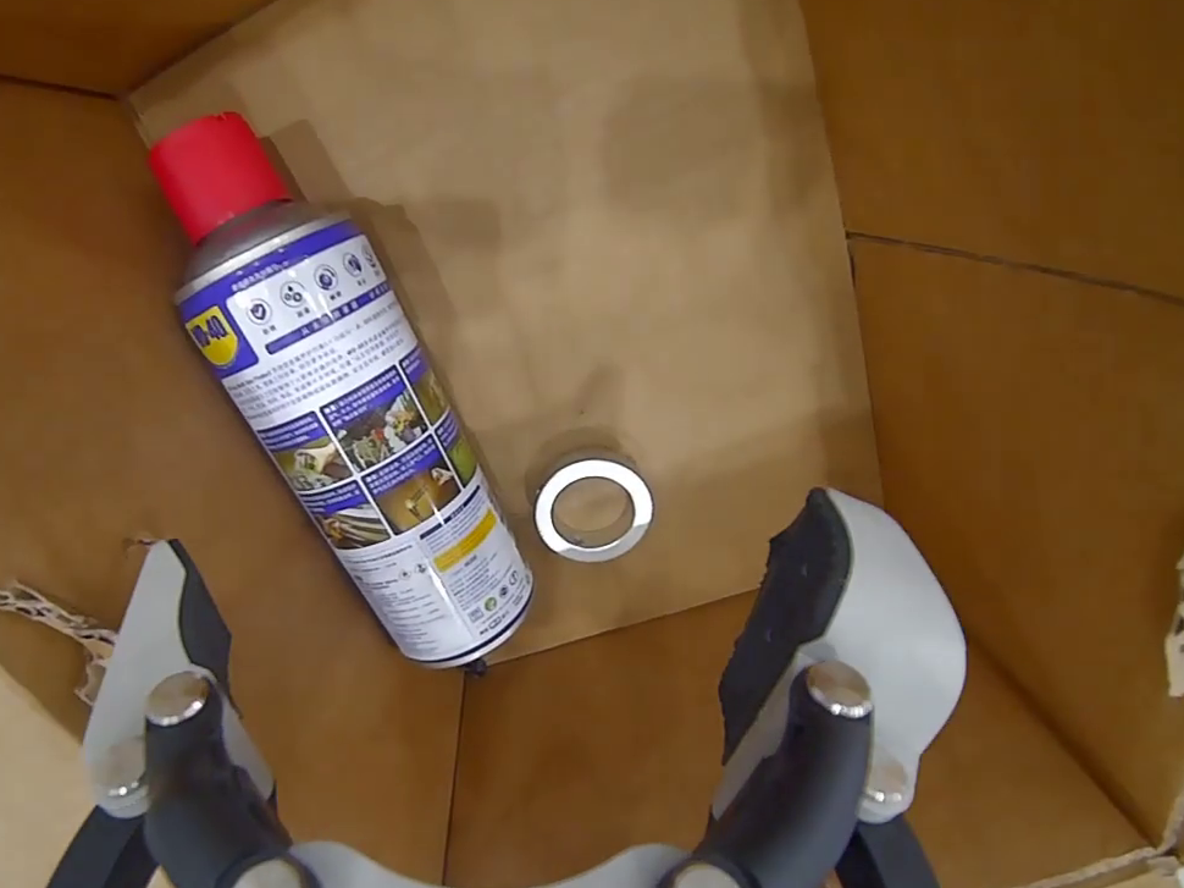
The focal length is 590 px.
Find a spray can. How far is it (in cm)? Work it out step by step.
Pixel: (347, 423)
Opposite edges: (173, 130), (511, 637)
Size in the image = sqrt((511 - 173)^2 + (637 - 130)^2) = 609 px
True size: about 18.9 cm
Distance = focal length * true size / size in the image = 590 * 18.9 / 609 = 18.3 cm
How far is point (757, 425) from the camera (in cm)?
23.9
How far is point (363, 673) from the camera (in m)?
0.22
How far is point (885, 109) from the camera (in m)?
0.15
